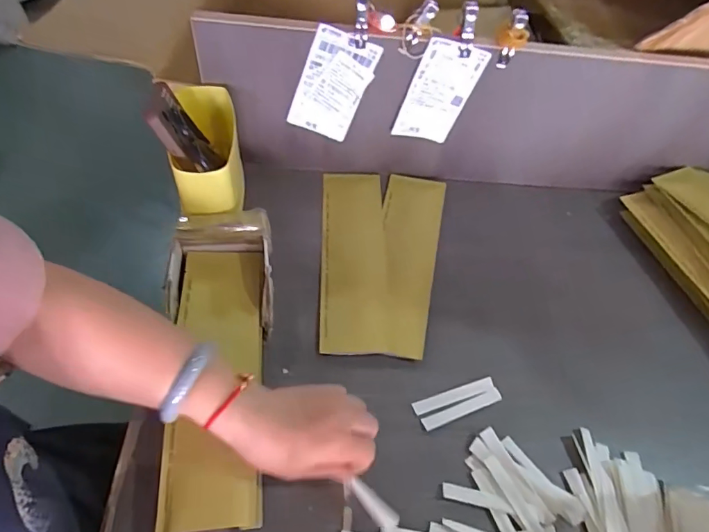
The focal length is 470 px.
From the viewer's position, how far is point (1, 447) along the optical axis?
0.872 ft

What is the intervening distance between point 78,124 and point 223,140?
3.957ft

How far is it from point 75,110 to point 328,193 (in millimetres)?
1302

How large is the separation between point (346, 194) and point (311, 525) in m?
0.399

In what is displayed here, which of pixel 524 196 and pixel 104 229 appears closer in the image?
pixel 524 196

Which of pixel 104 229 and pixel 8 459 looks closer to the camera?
pixel 8 459

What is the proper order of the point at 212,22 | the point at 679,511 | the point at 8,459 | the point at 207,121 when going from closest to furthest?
1. the point at 8,459
2. the point at 679,511
3. the point at 212,22
4. the point at 207,121

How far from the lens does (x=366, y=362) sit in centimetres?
50.0

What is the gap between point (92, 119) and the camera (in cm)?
149.1

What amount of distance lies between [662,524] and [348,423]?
0.305 meters

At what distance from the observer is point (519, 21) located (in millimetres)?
494

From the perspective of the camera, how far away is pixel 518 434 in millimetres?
470

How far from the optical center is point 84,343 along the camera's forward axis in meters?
0.339

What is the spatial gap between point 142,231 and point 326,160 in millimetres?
1178

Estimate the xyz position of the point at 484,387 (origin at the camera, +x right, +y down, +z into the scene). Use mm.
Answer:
(137, 129, 494)

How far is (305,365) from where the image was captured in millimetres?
495

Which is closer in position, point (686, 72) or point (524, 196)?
point (686, 72)

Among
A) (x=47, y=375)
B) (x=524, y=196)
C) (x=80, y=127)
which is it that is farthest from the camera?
(x=80, y=127)

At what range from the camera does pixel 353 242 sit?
59.1 cm

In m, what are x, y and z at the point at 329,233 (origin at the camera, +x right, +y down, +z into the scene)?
(-0.032, -0.042, 0.601)

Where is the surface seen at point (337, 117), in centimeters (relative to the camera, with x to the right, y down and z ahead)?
(-2.1, -18.7, 58.9)

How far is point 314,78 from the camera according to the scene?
55.2cm

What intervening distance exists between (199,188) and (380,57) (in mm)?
248
